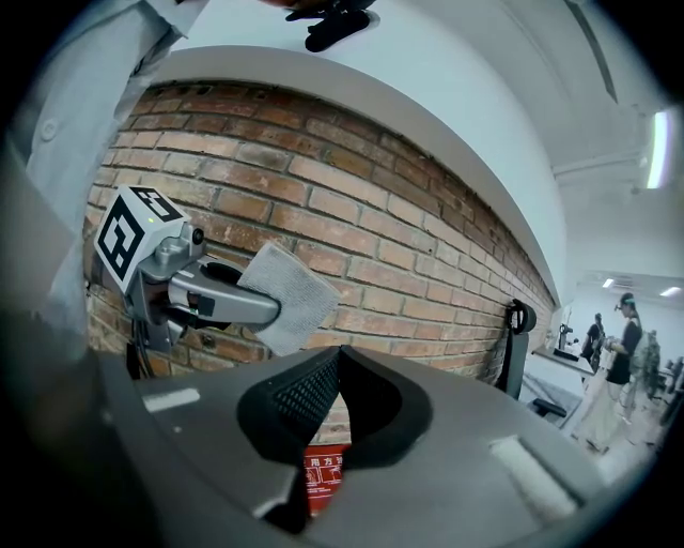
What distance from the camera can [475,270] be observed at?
495 mm

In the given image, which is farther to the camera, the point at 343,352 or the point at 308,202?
the point at 308,202

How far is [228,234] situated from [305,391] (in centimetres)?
32.2

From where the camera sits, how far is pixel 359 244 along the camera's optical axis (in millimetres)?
358

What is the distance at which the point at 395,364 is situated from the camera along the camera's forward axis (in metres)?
0.078

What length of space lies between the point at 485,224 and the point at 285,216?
28.11 inches

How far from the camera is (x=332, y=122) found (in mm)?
316

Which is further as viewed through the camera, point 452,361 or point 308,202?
point 452,361

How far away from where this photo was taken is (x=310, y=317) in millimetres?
159

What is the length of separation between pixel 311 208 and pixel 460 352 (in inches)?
28.25

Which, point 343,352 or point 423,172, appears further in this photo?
point 423,172

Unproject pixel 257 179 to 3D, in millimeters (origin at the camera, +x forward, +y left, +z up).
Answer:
(283, 177, 186)

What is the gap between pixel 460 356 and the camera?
514 millimetres

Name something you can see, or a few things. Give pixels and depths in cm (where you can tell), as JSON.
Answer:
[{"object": "cloth", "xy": [285, 298], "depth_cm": 15.6}, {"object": "box", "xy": [320, 471]}]

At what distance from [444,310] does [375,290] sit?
10.48 inches

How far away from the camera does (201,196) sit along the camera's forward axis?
0.251 meters

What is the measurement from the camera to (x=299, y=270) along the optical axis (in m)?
0.159

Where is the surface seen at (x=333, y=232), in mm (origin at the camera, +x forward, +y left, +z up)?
(339, 20, 79)
